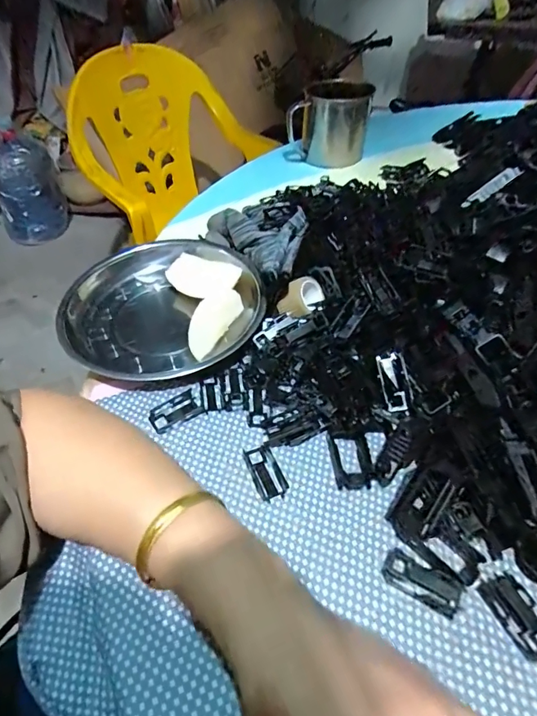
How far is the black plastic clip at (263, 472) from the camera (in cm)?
30.0
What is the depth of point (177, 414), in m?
0.334
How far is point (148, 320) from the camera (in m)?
0.381
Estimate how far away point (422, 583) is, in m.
0.246
